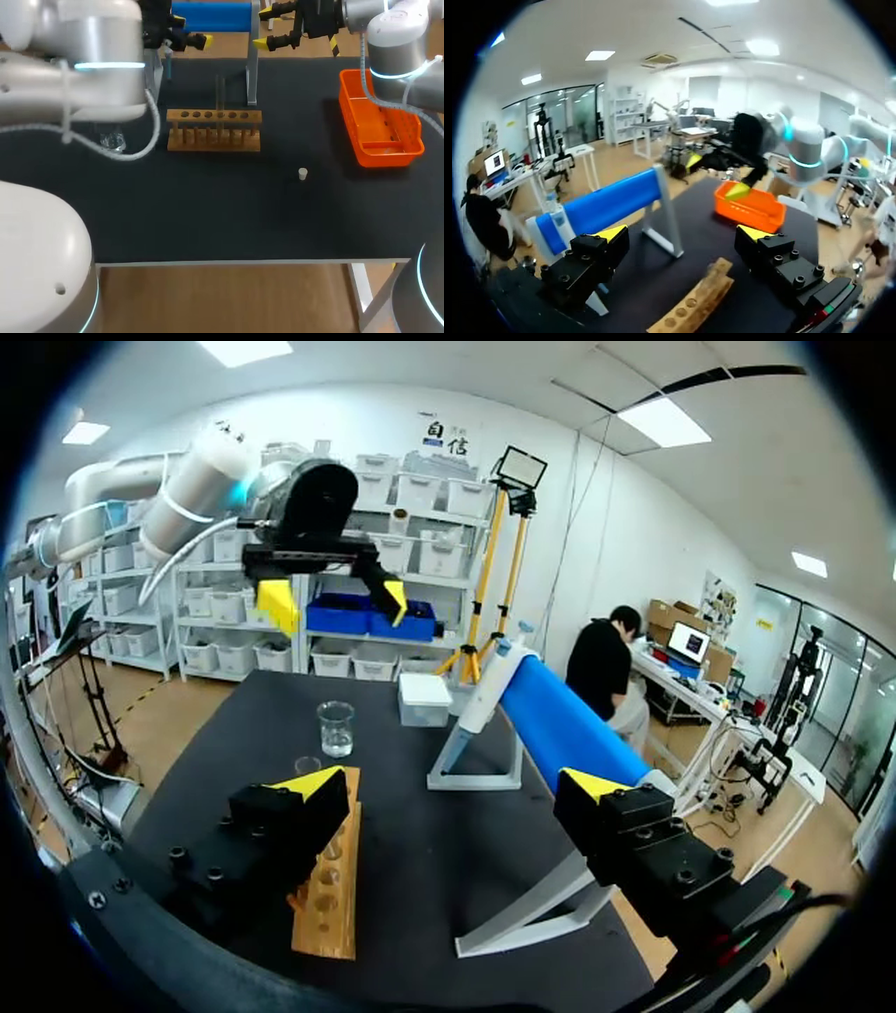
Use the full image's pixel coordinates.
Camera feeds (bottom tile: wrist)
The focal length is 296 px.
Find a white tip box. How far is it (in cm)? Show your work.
Pixel: (425, 698)
Edge pixels: (398, 699), (451, 699)
Span in the image = 451 - 398 = 53 px
Real span ≈ 11.3 cm
Distance = focal length * real span / span in the image = 296 * 11.3 / 53 = 63.1 cm
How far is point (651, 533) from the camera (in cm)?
243.6
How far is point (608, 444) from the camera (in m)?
1.993
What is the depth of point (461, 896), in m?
0.285
